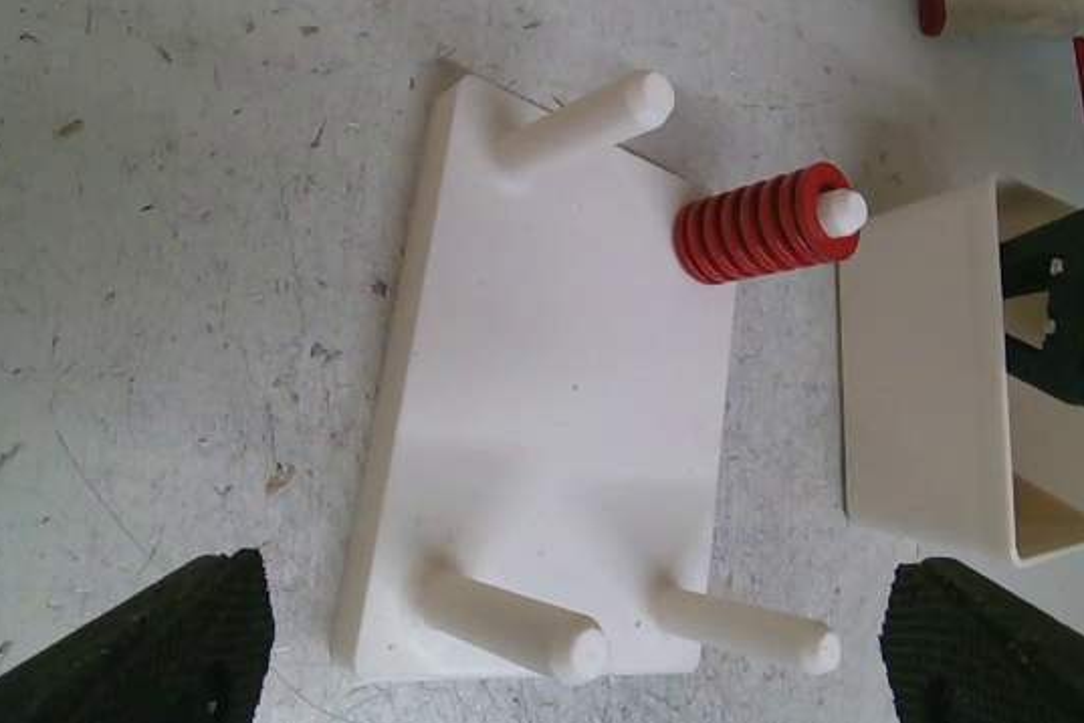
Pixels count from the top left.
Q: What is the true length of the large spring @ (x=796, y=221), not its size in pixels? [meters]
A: That's around 0.061 meters.
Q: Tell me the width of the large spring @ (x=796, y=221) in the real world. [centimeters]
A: roughly 2.8 centimeters
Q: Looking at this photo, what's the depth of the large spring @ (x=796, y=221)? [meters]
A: That's 0.228 meters.
